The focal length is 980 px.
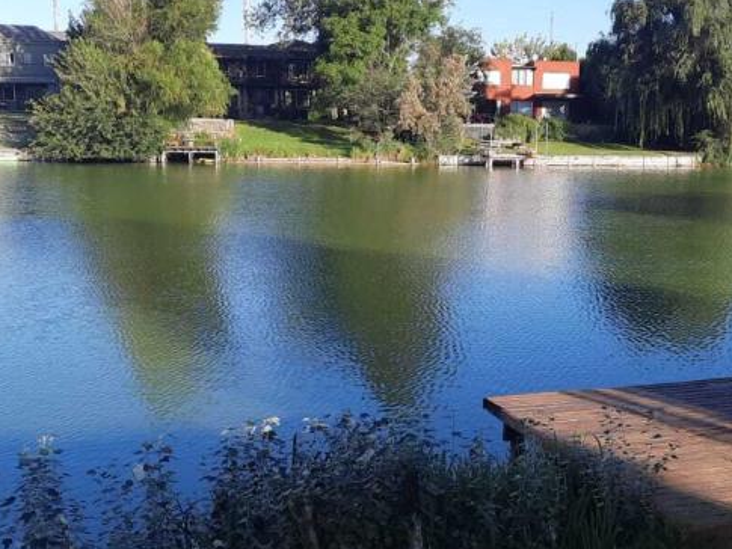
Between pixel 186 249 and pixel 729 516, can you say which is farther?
pixel 186 249

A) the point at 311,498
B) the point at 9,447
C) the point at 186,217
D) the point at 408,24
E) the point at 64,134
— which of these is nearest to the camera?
the point at 311,498

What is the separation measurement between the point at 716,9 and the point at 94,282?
152 feet

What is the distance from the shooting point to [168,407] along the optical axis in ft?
40.5

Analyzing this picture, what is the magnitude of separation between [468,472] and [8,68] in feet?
214

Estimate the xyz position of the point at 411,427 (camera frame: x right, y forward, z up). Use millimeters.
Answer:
(428, 9161, -1429)

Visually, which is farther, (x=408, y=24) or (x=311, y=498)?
(x=408, y=24)

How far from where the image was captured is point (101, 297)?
746 inches

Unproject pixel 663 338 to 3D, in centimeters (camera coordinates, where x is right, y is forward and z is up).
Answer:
(490, 1582, -106)

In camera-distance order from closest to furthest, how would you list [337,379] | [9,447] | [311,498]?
[311,498] → [9,447] → [337,379]

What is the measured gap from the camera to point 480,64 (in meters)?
66.7

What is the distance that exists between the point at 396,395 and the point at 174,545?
22.8ft

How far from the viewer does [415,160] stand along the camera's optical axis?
57.0 metres

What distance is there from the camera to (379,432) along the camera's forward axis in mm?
7625

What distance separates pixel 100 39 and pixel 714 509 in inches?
1990

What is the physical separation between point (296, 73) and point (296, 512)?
215 feet

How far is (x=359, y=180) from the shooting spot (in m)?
46.1

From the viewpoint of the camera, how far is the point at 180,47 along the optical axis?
53460 millimetres

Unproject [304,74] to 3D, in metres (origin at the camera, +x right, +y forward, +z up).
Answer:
(-4.18, 68.96, 13.81)

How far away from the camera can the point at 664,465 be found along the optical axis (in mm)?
7853

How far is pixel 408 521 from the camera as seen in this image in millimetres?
6281

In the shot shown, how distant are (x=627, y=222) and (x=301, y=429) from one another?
23256mm

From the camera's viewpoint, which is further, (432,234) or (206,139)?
(206,139)
